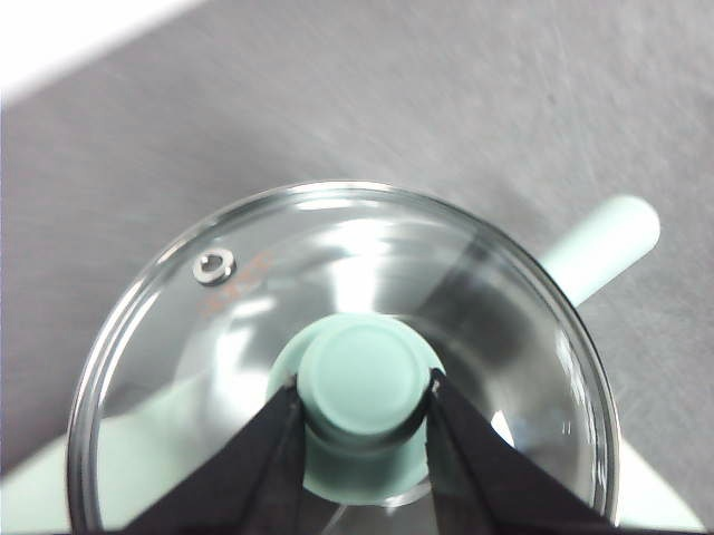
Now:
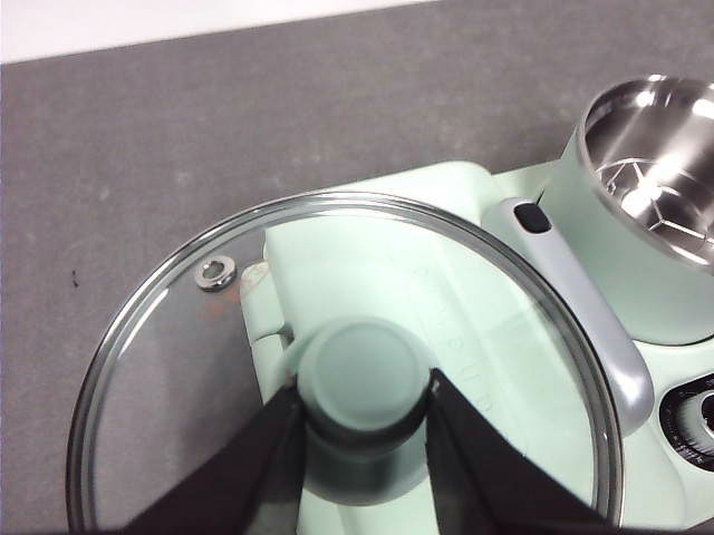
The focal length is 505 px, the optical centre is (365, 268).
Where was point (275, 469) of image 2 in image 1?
on the gripper
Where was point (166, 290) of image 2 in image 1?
moved
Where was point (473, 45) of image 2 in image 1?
[171, 102]
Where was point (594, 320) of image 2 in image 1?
out of view
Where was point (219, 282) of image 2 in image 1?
moved
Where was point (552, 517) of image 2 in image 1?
on the gripper
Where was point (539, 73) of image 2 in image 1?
[265, 121]
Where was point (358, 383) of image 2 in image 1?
moved
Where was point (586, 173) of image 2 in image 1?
hidden
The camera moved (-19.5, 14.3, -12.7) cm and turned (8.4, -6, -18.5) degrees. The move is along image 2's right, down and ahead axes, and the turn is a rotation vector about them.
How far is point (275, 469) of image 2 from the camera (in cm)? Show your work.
Match in image 1: it moves with the camera, so can't triangulate
Estimated depth ≈ 8.2 cm
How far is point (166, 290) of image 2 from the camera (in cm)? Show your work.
Match in image 1: it moved, so can't triangulate
Estimated depth ≈ 16.1 cm
